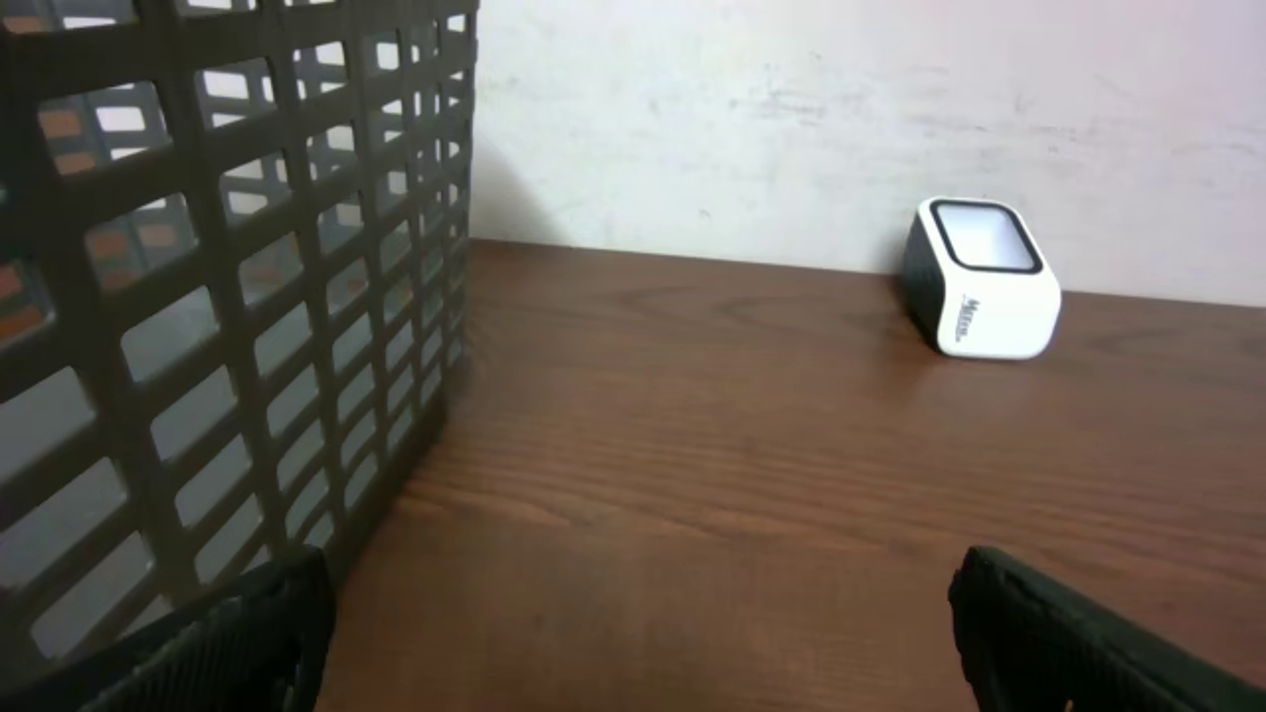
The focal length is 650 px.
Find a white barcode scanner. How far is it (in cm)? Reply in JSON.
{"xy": [978, 277], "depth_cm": 46.3}
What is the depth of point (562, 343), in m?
0.468
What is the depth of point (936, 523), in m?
0.337
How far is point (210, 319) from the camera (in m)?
0.165
